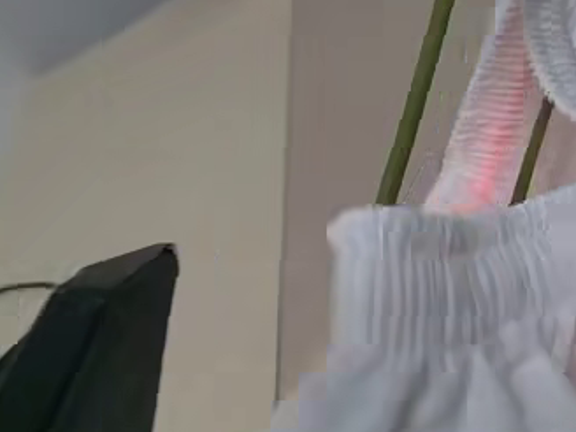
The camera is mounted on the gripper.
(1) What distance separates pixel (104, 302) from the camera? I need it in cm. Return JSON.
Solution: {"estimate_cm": 7.6}
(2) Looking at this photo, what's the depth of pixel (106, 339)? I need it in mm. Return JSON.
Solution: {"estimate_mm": 74}
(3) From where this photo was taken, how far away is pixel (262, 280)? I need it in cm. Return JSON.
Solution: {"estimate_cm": 43.4}
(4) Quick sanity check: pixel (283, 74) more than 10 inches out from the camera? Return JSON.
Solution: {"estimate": true}
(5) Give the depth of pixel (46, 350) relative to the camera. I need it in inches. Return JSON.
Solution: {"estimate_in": 2.8}
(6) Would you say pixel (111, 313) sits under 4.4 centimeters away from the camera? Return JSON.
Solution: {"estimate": false}
